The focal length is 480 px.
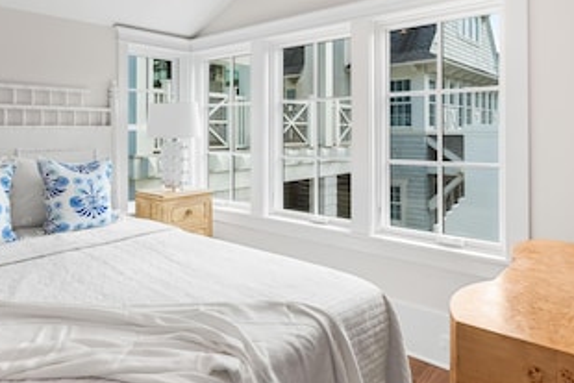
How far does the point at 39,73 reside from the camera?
3081 millimetres

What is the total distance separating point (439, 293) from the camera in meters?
3.15

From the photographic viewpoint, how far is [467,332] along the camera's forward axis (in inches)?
53.5

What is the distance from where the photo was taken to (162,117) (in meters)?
3.56

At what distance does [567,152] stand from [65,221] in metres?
2.64

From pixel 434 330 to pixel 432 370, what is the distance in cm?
22

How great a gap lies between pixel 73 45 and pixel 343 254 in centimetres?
245

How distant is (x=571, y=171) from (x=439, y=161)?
2.13 ft

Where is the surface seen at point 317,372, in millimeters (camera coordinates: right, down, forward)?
(69, 555, 1656)

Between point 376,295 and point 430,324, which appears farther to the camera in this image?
point 430,324

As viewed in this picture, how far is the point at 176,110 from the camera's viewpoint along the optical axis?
3.57 meters

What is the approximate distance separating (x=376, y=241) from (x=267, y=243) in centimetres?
91

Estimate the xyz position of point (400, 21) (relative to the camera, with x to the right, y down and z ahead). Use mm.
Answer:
(678, -1082, 3136)

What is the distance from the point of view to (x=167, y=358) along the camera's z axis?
1.34m

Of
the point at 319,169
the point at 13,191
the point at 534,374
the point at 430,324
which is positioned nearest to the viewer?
the point at 534,374

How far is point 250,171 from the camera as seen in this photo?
392cm

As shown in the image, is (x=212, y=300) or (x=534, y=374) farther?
(x=212, y=300)

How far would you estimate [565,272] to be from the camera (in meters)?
1.85

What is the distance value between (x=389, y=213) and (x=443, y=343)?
78 cm

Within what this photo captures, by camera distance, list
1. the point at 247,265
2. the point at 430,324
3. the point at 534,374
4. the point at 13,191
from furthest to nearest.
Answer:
1. the point at 430,324
2. the point at 13,191
3. the point at 247,265
4. the point at 534,374

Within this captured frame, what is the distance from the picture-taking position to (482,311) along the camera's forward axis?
1438mm

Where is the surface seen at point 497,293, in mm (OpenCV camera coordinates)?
(562, 271, 1584)

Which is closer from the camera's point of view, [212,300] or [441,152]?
[212,300]
